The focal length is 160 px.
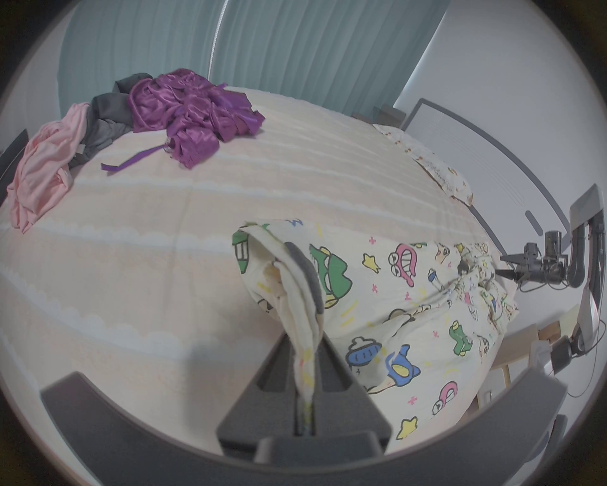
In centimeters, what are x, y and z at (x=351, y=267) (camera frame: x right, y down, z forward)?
(4.3, 2.2, 13.9)

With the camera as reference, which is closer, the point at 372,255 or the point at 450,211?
the point at 372,255

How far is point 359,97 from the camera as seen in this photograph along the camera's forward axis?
116.5 cm

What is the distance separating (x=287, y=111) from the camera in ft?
1.576

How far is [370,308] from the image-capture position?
0.124m

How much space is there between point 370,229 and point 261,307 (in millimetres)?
160

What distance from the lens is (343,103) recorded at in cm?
116.3

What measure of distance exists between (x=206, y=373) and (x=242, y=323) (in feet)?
0.123

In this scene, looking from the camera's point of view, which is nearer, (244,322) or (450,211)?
(244,322)

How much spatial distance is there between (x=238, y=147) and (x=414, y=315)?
31.7 centimetres

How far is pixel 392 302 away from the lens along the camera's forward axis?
0.439 ft

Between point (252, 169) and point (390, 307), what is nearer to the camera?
point (390, 307)

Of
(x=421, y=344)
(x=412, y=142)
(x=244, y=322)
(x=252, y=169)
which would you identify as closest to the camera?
(x=244, y=322)

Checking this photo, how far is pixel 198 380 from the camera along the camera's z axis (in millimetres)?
65

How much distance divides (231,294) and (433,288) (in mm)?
216

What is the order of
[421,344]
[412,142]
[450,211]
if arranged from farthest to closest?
1. [412,142]
2. [450,211]
3. [421,344]

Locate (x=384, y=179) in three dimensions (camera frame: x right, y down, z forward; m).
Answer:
(0.183, -0.141, 0.330)

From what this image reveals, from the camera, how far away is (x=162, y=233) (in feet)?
0.366

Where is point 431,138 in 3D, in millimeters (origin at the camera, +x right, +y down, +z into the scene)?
(991, -802, 918)

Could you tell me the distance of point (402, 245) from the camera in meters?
0.180

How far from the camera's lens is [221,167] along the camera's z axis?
184 mm

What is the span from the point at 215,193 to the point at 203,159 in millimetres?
73

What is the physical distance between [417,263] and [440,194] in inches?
22.73
